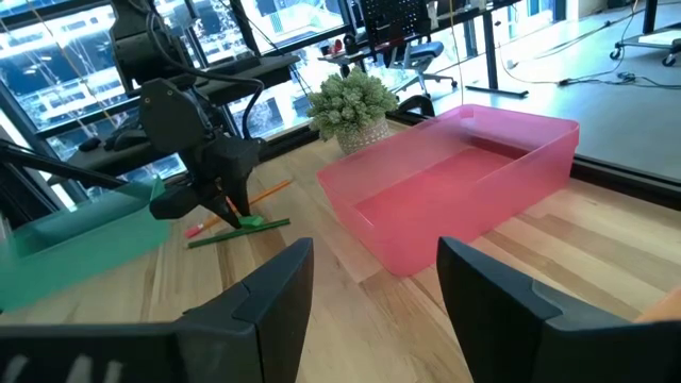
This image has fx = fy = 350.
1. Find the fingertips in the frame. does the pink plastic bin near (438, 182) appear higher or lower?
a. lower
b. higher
b.
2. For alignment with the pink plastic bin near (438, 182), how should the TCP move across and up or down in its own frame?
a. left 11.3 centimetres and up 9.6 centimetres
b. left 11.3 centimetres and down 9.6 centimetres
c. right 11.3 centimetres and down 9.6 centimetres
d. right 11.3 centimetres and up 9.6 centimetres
c.
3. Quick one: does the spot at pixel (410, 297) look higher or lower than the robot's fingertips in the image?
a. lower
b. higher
a.
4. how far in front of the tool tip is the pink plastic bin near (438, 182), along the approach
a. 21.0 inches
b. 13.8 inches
b.
